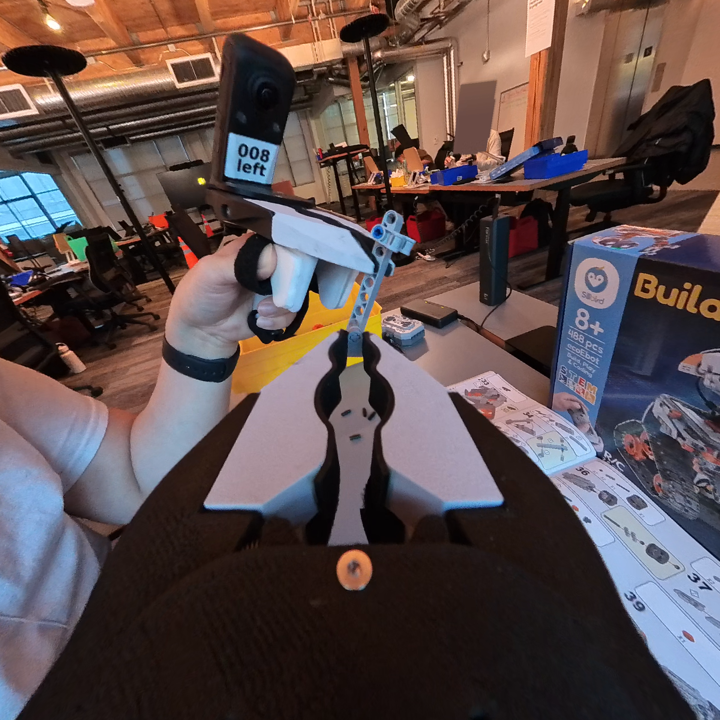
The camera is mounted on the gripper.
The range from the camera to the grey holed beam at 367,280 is 6.4 in.
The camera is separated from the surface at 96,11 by 141.0 in.
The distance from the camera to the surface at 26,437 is 10.6 in.
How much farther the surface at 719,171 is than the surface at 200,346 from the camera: 129.6 in.
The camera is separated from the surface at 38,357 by 80.8 in.
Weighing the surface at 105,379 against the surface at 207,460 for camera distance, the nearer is the surface at 207,460.
